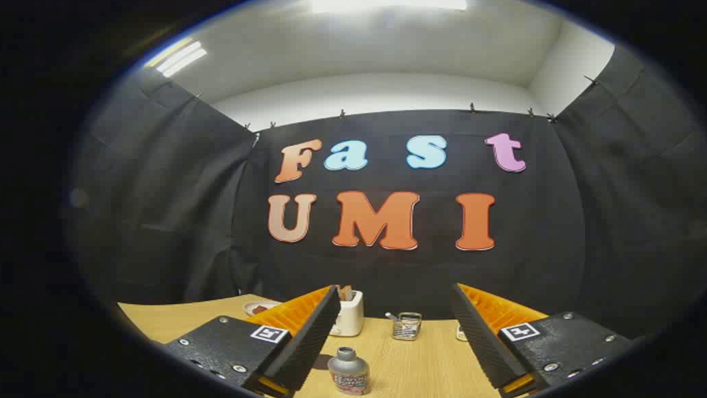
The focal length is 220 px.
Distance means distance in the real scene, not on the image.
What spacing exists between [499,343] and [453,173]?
2.855 ft

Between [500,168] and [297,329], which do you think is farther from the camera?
[500,168]

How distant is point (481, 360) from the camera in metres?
0.06

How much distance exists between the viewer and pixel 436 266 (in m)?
0.75

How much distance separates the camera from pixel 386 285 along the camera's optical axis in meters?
0.79

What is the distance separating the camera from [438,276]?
0.74 metres

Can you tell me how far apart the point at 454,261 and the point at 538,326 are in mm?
774

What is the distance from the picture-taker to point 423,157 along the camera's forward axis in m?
0.89

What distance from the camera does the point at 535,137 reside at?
75.8 cm

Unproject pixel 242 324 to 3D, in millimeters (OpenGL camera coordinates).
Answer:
(-53, -62, -76)

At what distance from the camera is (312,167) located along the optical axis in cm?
103.9

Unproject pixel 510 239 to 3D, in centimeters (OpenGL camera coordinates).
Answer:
(60.0, -17.5, -69.3)

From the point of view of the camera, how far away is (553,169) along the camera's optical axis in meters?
0.70

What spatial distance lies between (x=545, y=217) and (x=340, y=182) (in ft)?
2.96

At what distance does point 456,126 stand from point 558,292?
982 millimetres

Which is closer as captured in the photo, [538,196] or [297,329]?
[297,329]

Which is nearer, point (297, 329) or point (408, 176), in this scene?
point (297, 329)
